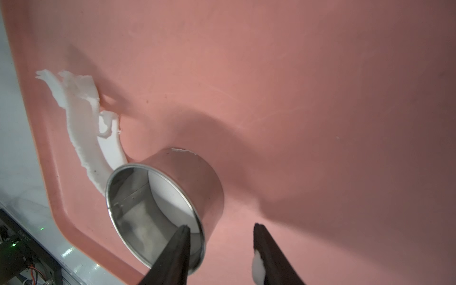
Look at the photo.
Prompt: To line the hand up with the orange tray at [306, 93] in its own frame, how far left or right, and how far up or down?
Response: You'd move 4.2 cm to the right and 7.3 cm up.

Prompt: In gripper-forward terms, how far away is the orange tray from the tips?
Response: 2.1 cm more.

